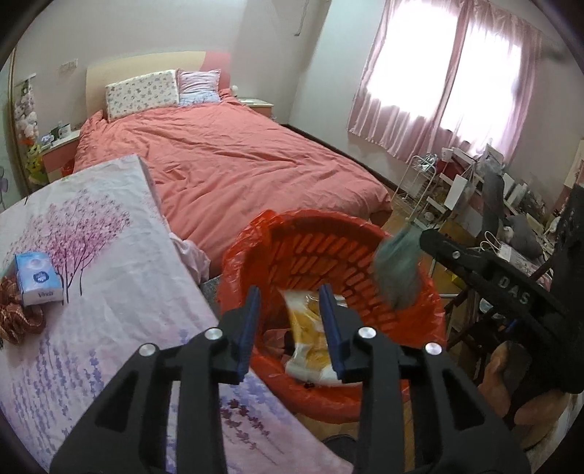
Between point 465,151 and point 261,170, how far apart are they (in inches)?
73.44

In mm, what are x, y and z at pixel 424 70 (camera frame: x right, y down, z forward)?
(1268, -1610, 1403)

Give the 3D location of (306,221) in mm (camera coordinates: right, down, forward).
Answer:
(22, -24, 315)

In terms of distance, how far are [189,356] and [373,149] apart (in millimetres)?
2601

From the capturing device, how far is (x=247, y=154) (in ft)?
3.336

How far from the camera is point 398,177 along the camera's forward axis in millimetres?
2164

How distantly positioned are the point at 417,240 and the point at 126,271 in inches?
10.52

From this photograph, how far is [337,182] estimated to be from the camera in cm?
96.7

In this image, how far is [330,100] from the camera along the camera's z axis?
235.4 centimetres

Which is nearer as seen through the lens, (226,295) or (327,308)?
(327,308)

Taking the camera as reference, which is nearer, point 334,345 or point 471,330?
point 334,345

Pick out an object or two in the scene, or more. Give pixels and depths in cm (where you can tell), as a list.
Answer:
- brown ribbon [15, 314]
- pink cover [226, 164]: 90.2 cm
- floral cloth [110, 292]: 15.5 cm
- orange basket bin [329, 252]: 36.6 cm
- blue tissue pack [38, 279]
- yellow-and-white plastic wrapper [310, 335]

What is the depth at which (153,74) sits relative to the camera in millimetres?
1249

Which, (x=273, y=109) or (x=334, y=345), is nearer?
(x=334, y=345)

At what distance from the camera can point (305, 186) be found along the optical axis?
2.863 ft

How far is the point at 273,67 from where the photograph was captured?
215.2 centimetres

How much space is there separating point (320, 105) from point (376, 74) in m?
0.880

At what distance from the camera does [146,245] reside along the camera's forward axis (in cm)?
20.4
